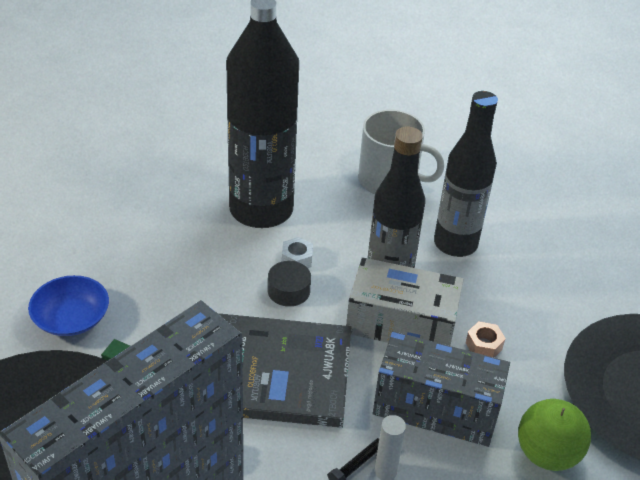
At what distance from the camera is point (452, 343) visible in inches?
45.34

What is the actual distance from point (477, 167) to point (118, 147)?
0.535 meters

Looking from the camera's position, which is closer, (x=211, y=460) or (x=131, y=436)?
(x=131, y=436)

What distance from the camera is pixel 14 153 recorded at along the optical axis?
1.369 meters

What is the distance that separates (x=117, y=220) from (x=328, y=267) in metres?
0.290

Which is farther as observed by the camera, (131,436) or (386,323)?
(386,323)

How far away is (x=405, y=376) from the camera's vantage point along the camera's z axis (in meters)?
1.014

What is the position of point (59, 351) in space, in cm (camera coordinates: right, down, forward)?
(-29.4, 12.6, 108.6)

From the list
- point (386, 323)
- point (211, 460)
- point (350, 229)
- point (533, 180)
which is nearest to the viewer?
point (211, 460)

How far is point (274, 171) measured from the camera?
121.8 centimetres

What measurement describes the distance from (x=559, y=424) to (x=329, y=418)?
0.243 m

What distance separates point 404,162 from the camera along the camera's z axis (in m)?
1.073

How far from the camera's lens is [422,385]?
3.316 ft

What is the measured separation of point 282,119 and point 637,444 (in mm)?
551

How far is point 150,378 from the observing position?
754 mm

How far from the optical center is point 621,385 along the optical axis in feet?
3.650

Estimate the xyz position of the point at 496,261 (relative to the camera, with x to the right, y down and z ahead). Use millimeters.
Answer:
(231, 28, 1257)
